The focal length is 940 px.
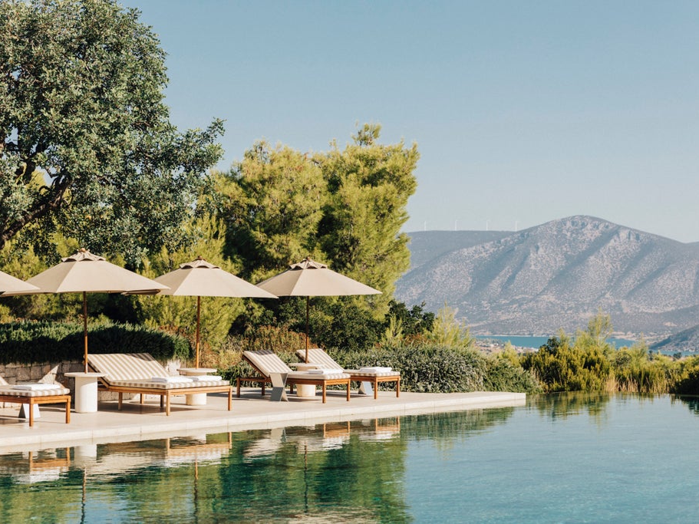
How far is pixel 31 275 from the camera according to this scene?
2887cm

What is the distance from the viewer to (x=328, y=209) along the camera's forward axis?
101ft

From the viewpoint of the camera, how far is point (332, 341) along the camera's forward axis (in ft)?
81.1

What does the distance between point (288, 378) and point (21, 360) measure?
187 inches

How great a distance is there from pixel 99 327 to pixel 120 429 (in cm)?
615

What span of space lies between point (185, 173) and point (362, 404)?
8633mm

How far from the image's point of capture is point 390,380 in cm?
1837

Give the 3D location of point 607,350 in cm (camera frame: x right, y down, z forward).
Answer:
(733, 251, 2664)

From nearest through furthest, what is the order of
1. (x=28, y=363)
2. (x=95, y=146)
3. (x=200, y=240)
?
(x=28, y=363)
(x=95, y=146)
(x=200, y=240)

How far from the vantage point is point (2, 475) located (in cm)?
961

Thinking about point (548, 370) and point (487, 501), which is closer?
point (487, 501)

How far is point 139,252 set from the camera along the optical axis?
71.4ft

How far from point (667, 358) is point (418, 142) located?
10.8 m

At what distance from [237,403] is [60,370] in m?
3.21

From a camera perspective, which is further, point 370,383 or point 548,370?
point 548,370

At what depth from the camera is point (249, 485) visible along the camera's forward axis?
30.1 feet

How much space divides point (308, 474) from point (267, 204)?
20.2 m

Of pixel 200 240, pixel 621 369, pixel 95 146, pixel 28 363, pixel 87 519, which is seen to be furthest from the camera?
pixel 200 240

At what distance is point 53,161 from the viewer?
20.0 metres

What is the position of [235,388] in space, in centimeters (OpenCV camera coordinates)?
(-242, 270, 2010)

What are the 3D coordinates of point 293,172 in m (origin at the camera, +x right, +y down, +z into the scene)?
(-1.79, -2.86, 30.01)

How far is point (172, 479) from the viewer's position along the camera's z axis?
31.1 feet

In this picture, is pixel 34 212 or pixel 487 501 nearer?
pixel 487 501
